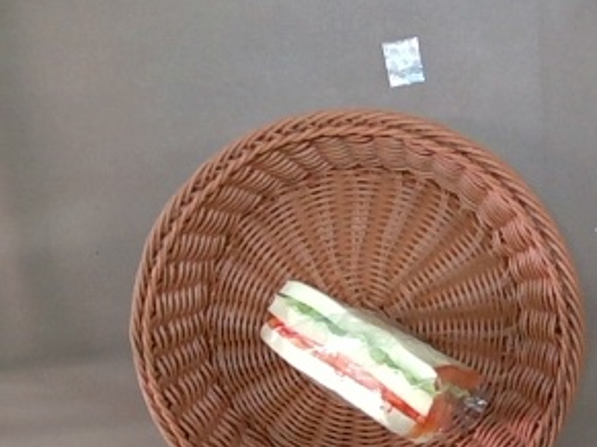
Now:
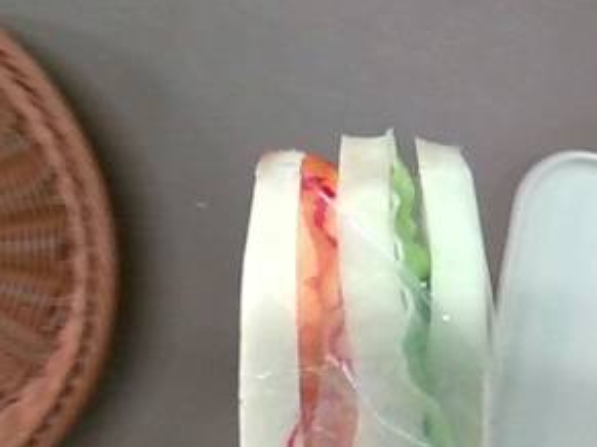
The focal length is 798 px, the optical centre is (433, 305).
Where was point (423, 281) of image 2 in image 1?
out of view
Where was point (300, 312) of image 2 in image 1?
out of view
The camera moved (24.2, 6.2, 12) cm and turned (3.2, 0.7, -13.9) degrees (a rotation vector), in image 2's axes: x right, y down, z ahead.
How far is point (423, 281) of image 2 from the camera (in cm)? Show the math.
Match in image 1: out of view, so can't triangulate
Estimated depth ~ 14.9 cm
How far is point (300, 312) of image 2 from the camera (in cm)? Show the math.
Match in image 1: out of view, so can't triangulate
Estimated depth ~ 14.3 cm
